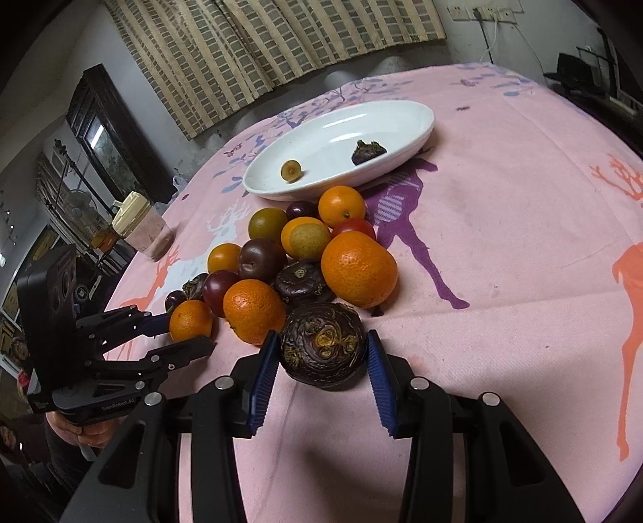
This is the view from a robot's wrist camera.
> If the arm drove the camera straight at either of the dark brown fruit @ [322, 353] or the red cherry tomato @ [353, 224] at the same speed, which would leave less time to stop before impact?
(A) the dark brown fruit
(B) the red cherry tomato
A
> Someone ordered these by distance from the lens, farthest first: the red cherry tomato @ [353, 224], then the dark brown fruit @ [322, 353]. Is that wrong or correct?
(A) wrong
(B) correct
B
